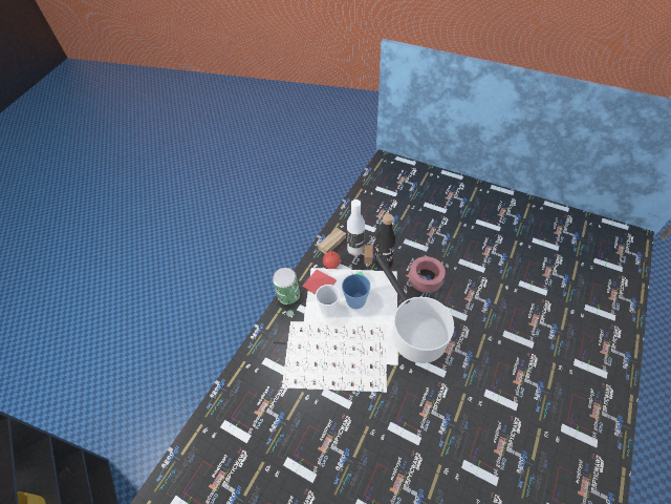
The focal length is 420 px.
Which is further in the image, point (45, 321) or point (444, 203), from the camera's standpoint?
point (45, 321)

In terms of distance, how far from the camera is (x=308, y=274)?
55.89 inches

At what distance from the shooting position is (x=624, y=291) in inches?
52.45

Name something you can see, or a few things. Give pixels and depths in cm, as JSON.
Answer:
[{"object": "pot", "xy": [418, 323], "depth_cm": 128.6}, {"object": "tile", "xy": [318, 280], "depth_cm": 139.2}, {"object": "bottle", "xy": [355, 230], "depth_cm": 135.4}, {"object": "can", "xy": [286, 286], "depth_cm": 126.6}]

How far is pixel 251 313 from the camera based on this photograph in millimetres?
2236

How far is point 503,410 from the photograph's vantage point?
44.34 inches

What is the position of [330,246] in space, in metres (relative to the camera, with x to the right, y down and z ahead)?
(-0.017, -0.020, 1.458)

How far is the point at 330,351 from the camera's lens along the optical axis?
4.092 ft

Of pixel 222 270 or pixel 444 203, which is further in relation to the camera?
pixel 222 270

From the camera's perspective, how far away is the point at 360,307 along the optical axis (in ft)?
4.337

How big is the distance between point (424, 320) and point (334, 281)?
12.38 inches

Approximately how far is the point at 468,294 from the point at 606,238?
22.25 inches

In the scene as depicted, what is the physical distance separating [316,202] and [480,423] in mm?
1862

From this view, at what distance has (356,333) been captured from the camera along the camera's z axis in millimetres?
1279

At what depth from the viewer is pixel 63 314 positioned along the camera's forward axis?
227.7 cm

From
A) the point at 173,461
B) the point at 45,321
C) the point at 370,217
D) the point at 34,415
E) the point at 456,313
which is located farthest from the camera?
the point at 45,321

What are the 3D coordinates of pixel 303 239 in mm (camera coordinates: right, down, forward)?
(-194, -73, 2530)

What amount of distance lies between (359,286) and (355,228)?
0.612 ft
